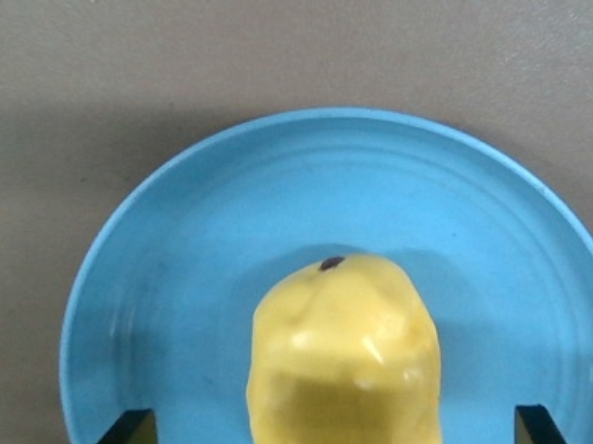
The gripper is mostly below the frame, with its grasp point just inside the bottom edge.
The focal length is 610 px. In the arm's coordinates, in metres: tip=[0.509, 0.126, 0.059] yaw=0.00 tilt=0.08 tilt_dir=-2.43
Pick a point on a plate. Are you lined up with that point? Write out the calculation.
Plate: pixel (281, 192)
Spot straight below the gripper: (339, 412)
Error right in the image ≈ -0.023 m
Error up in the image ≈ 0.055 m
Image right, in the arm's axes = (cos(yaw), sin(yaw)) = (cos(0.00), sin(0.00)) = (1.000, 0.000)
Image up, in the arm's axes = (-sin(yaw), cos(yaw)) = (0.000, 1.000)
Move = error right × image right + error up × image up = -0.023 × (1.000, 0.000) + 0.055 × (0.000, 1.000) = (-0.023, 0.055) m
Target = tip + move = (0.509, 0.126) + (-0.023, 0.055) = (0.486, 0.181) m
Distance to move = √((-0.023)² + 0.055²) = 0.060 m
Lined up (within 0.02 m)? 0.060 ≥ 0.02, so no
